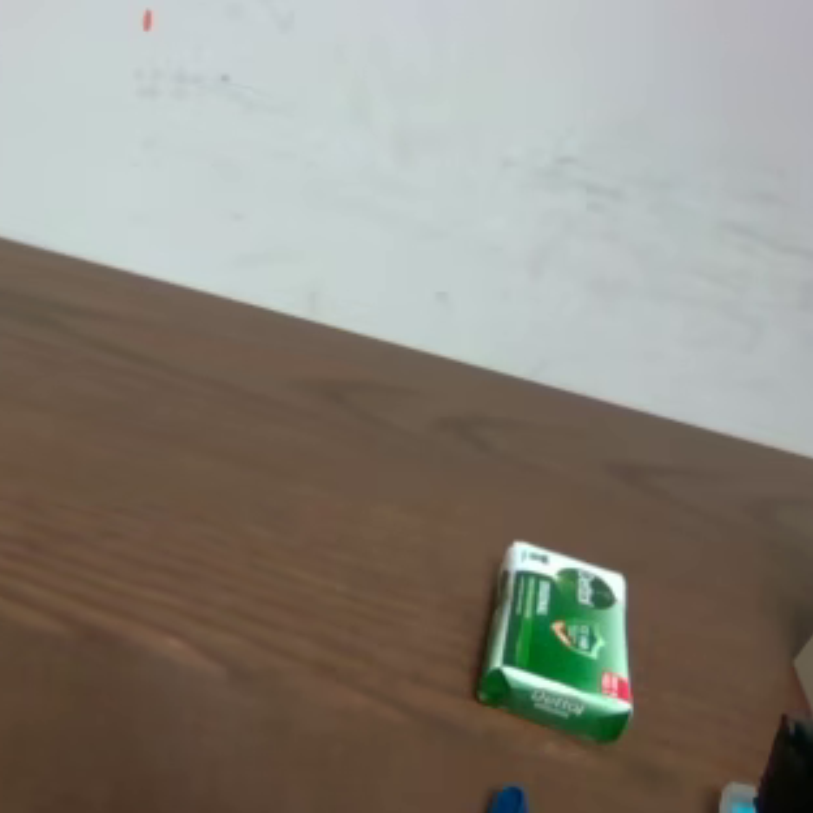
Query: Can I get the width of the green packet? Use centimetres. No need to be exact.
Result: Approximately 6 cm.
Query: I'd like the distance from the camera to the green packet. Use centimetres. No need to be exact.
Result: Approximately 33 cm.
